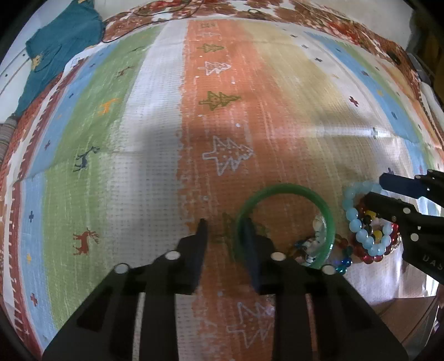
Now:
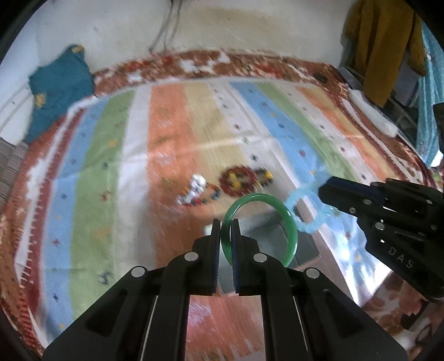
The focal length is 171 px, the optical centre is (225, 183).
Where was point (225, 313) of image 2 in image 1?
out of view
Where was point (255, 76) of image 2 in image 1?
[330, 33]
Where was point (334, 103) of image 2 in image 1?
[414, 94]
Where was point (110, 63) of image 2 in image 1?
[128, 7]
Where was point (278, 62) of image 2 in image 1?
[350, 25]
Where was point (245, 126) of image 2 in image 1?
[363, 104]
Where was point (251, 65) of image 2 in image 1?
[323, 20]
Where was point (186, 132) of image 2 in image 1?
[268, 88]
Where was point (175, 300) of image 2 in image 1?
on the gripper
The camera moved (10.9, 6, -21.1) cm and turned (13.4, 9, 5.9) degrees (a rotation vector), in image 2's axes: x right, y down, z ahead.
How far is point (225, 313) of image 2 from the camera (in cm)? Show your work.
Match in image 1: out of view, so can't triangulate
Estimated depth ≈ 19.1 cm
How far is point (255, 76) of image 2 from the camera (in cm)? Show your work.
Match in image 1: (330, 33)
Lens distortion: too large to triangulate
Estimated depth ≈ 70.5 cm
